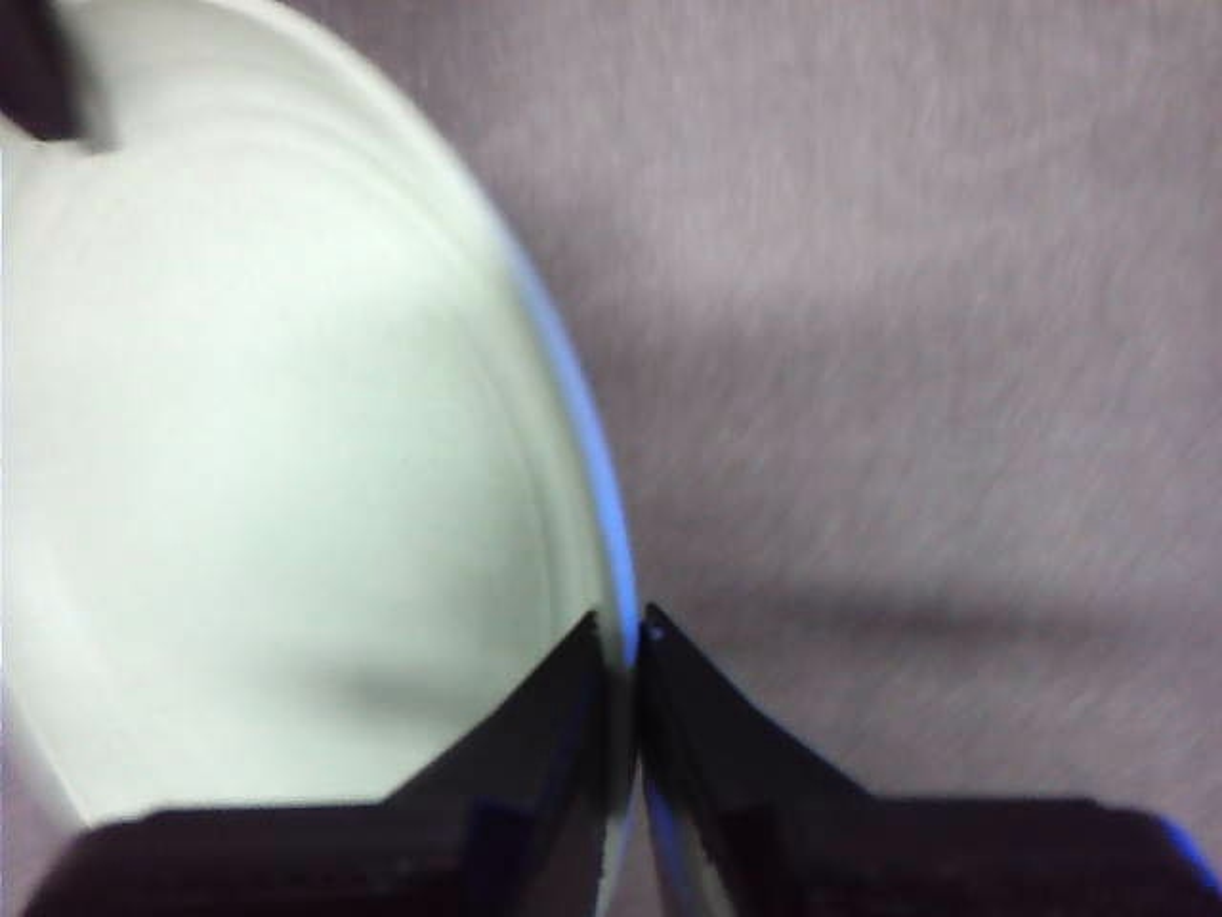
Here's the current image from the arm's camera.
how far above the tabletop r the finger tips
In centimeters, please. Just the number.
12.7

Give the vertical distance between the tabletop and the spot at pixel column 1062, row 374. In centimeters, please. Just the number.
0.0

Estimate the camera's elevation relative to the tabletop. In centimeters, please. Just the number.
23.9

